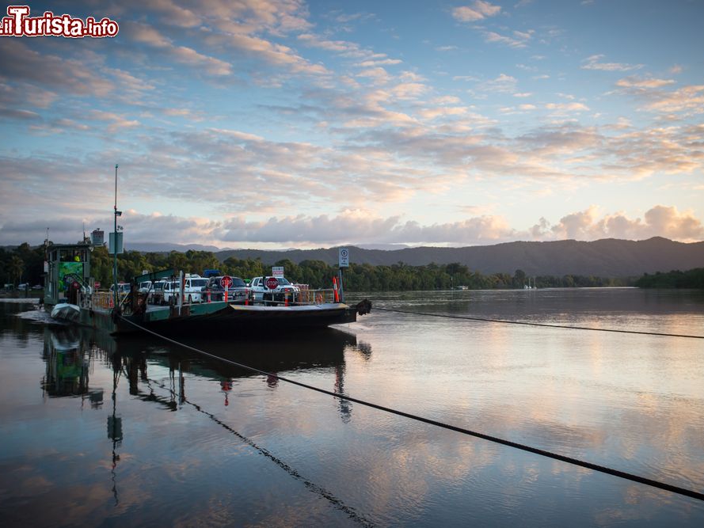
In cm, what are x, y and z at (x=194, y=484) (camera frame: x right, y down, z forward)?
(-198, 277, 711)

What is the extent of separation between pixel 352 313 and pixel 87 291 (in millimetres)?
21949

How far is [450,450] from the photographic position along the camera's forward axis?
28.2ft

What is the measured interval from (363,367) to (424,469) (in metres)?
9.52

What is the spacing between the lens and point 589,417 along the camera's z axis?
10572mm

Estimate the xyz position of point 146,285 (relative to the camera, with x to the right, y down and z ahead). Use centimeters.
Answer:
(-1703, 179, 4689)

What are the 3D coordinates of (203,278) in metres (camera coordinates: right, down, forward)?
(-9.37, 0.92, 35.90)

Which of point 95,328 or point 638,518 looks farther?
point 95,328

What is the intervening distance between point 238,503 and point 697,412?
9306 mm

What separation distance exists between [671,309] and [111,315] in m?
48.2

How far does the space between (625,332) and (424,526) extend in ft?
80.1

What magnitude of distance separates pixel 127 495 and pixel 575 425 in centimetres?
732

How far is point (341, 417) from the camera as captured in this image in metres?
10.6

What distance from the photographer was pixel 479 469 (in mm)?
7684

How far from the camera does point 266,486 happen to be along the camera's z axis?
703 cm

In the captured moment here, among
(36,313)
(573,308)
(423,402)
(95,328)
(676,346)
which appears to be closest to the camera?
(423,402)

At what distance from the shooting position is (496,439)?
7.73 metres

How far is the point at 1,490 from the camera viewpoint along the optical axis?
6969mm

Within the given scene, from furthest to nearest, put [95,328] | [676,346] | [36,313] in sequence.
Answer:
[36,313]
[95,328]
[676,346]

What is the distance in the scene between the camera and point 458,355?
20.1 m

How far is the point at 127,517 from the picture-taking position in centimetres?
617

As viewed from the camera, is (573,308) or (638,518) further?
(573,308)

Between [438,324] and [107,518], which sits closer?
[107,518]
